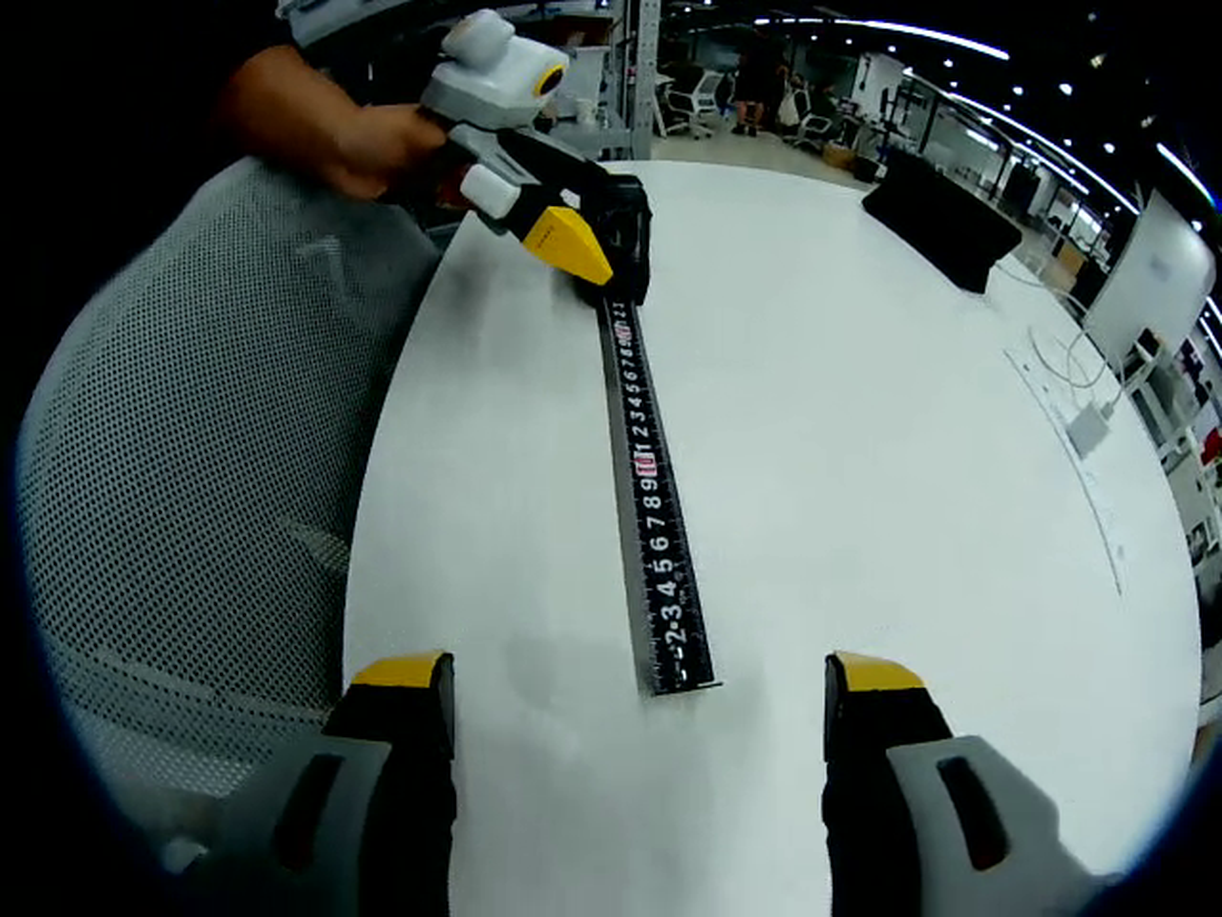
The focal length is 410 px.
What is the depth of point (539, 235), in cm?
17.3
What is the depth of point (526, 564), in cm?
16.9
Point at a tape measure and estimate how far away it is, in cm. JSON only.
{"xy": [659, 574], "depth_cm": 15.8}
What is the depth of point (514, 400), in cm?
21.8
